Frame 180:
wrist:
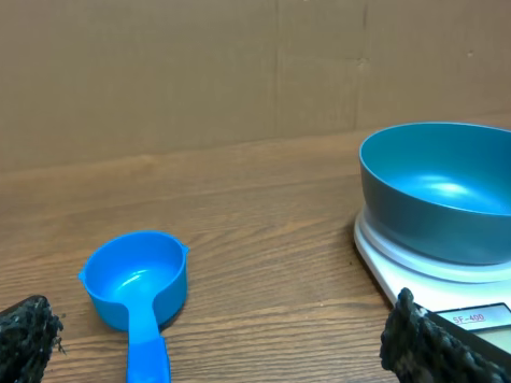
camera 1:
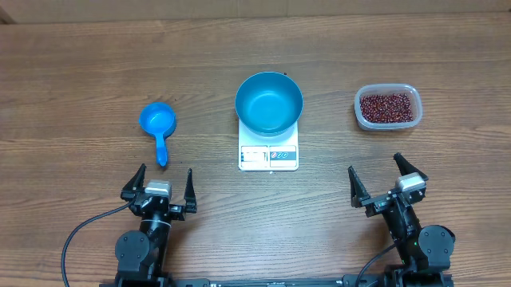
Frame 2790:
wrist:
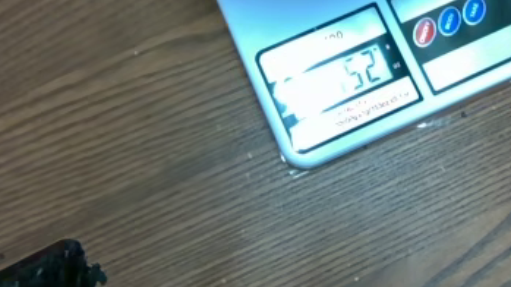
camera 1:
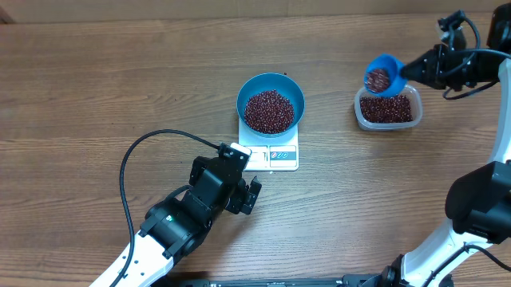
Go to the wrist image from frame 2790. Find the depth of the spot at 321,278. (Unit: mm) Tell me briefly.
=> Its depth is about 231 mm.
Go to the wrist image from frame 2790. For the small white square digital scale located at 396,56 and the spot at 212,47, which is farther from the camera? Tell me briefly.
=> The spot at 212,47 is more distant.
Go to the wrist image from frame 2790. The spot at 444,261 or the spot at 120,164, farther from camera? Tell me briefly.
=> the spot at 120,164
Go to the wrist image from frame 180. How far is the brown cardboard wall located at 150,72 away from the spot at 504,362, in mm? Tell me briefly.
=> Around 556 mm, point to point.
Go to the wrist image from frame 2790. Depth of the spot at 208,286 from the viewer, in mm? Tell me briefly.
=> Maybe 239 mm.
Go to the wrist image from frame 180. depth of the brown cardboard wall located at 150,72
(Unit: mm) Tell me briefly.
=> Roughly 533 mm from the viewpoint.
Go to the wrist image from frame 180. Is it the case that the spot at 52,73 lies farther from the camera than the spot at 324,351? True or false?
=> true
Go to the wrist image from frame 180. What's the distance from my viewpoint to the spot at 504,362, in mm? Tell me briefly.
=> About 66 mm.
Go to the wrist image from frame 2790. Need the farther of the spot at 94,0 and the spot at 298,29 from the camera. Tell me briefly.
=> the spot at 94,0
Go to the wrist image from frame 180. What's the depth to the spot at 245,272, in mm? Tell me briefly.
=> 340 mm from the camera.
